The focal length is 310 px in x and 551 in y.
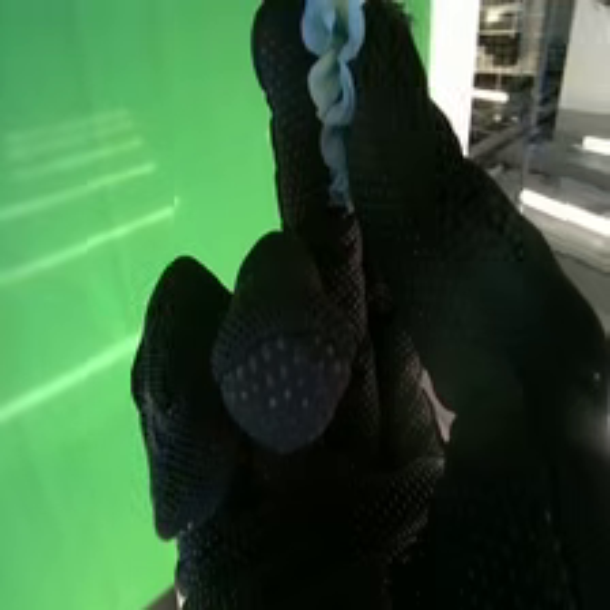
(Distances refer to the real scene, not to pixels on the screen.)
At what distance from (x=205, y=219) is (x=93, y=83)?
0.244 meters

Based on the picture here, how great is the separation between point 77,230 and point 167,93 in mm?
234

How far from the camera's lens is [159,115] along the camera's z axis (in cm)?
61.6

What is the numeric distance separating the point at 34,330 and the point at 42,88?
0.866 ft

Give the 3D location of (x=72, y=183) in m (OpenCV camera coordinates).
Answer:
(-0.451, -0.128, 0.583)

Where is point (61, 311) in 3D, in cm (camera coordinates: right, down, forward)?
(-50.3, 1.1, 62.1)

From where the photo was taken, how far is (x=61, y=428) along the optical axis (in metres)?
0.665

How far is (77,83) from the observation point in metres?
0.554

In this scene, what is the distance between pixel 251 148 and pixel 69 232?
0.378m

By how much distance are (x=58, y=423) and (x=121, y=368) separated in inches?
5.49

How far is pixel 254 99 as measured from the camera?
0.691 meters

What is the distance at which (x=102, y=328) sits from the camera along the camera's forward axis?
66.5 centimetres

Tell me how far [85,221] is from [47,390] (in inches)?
8.48

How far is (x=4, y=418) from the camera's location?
23.67 inches

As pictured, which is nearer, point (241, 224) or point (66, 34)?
point (66, 34)

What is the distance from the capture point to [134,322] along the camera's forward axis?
2.205ft

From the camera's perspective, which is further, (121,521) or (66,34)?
(121,521)

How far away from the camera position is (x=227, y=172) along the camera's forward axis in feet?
2.287

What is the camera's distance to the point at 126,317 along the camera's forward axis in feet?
2.194

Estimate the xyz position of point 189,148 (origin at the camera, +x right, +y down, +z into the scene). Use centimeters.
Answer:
(-25.1, -18.3, 64.9)
